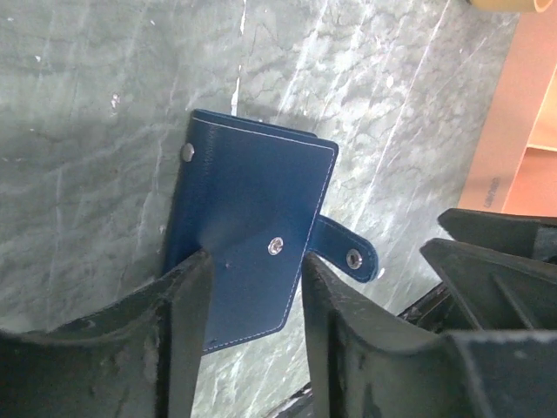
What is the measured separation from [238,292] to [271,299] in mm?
23

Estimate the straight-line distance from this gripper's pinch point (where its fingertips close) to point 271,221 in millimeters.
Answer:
23

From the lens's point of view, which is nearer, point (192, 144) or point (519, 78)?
point (192, 144)

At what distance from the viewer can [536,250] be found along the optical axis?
22.6 centimetres

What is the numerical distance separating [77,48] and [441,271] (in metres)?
0.197

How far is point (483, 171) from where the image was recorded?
382mm

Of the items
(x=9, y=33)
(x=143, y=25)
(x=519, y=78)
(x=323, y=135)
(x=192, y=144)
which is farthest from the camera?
(x=519, y=78)

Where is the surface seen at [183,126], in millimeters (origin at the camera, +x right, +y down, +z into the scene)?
(-35, -30, 136)

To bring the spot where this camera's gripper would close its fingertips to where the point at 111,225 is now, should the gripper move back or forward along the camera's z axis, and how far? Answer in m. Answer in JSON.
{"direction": "back", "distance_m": 0.020}

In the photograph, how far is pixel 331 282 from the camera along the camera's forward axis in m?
0.106

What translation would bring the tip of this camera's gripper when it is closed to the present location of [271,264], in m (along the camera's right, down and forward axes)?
(0.006, 0.007, 0.027)

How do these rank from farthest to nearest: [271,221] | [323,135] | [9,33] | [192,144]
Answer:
[323,135]
[271,221]
[192,144]
[9,33]

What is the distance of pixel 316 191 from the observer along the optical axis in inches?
6.98

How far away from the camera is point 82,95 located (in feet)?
0.355

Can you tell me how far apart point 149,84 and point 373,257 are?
11.6 centimetres

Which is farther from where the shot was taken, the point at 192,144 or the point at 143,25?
the point at 192,144

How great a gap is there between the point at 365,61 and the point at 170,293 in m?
0.164

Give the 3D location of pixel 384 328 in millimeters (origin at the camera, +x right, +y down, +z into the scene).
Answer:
(21, 23, 74)

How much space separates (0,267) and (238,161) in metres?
0.084

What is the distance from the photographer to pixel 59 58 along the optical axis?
10.1 cm

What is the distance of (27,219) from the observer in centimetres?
10.9

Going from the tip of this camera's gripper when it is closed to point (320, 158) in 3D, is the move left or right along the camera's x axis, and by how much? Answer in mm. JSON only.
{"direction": "right", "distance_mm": 28}

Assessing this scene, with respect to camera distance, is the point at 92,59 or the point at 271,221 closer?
the point at 92,59

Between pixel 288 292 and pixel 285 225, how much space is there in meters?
0.040

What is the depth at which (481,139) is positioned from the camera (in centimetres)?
37.9

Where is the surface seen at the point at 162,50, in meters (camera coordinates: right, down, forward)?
(-0.038, -0.052, 0.121)

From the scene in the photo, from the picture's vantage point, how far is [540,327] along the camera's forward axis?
7.25 inches
